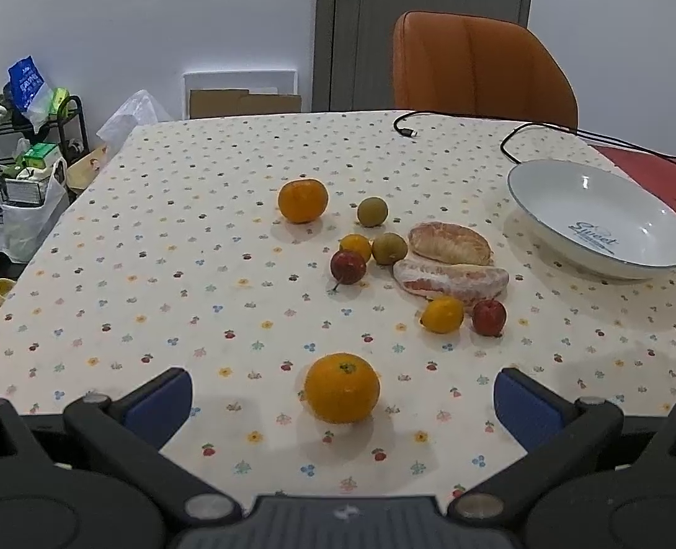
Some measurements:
Q1. Depth of the point at (317, 274) from the viewer? Roughly is fine. Reply in plain English.
A1. From where the picture was taken, the point at (317, 274) is about 35 cm away.

Q2. Depth of the orange near (342, 388) from the viewer? Roughly is fine. Reply in plain English.
A2. From where the picture was taken, the orange near (342, 388) is about 23 cm away.

Q3. Depth of the point at (376, 347) from the viewer? Roughly is fine. Reply in plain English.
A3. From where the picture was taken, the point at (376, 347) is about 29 cm away.

